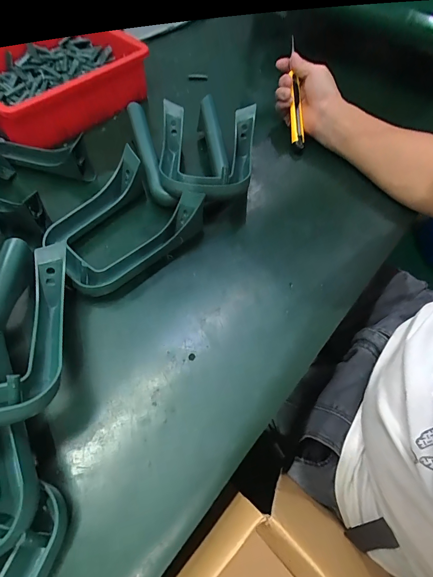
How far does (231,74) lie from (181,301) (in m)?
0.628

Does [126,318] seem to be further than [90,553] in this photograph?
Yes

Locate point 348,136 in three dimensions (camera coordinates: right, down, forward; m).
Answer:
(0.188, -0.216, 0.467)

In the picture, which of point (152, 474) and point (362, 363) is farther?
point (362, 363)

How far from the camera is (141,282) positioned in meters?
0.364

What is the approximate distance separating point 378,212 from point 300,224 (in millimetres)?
103

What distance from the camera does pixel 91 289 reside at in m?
0.336

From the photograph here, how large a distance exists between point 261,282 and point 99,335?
0.605 feet

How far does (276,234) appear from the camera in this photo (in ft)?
1.400

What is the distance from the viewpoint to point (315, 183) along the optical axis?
0.475 metres

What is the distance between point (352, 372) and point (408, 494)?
0.394 feet

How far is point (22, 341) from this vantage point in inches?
12.73

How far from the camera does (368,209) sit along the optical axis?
441 millimetres

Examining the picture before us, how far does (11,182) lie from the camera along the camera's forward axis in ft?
1.386

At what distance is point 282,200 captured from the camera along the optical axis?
0.453 m

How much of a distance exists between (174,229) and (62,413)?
0.729 ft

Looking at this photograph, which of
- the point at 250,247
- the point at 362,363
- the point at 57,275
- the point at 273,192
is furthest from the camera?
the point at 273,192

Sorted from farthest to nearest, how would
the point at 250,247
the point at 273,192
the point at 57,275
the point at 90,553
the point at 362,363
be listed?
the point at 273,192 > the point at 250,247 > the point at 362,363 > the point at 57,275 > the point at 90,553

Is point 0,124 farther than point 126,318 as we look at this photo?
Yes

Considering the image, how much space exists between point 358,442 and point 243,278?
0.726ft

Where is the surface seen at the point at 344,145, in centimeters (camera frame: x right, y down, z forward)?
(18.6, -20.9, 47.9)

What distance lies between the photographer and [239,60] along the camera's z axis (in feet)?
2.579

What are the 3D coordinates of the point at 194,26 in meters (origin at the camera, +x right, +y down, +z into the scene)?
(-0.051, -0.606, 0.759)
